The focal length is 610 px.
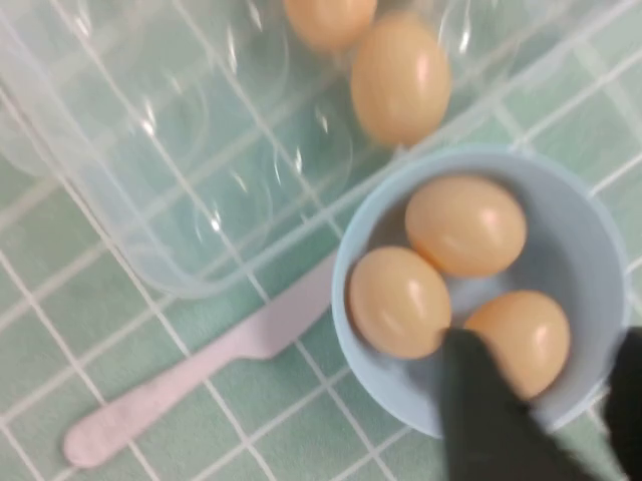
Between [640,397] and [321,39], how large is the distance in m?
0.215

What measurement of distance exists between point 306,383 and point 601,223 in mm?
146

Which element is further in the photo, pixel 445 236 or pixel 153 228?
pixel 153 228

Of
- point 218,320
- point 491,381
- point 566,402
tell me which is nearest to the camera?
point 491,381

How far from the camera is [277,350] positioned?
28.7 centimetres

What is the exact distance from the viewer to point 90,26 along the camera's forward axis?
30.3cm

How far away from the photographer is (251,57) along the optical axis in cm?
30.0

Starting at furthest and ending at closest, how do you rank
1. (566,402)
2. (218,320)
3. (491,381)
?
1. (218,320)
2. (566,402)
3. (491,381)

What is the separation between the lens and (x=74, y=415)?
0.289 meters

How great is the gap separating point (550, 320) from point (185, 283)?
164mm

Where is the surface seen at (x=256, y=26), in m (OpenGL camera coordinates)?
(-0.029, 0.109, -0.300)

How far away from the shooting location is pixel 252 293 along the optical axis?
0.291 metres

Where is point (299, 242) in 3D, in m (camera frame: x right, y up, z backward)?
(-0.007, 0.003, -0.293)

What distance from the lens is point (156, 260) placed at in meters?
0.293

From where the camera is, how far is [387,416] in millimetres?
284

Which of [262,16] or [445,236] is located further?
[262,16]

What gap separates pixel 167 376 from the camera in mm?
288

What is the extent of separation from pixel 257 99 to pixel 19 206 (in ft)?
0.415

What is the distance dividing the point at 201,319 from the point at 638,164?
220 mm

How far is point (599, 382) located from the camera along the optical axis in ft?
0.372

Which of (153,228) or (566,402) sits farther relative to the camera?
(153,228)

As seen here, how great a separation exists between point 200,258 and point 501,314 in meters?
0.140

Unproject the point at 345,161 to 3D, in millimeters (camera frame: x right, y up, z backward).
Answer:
(15, 42, -296)
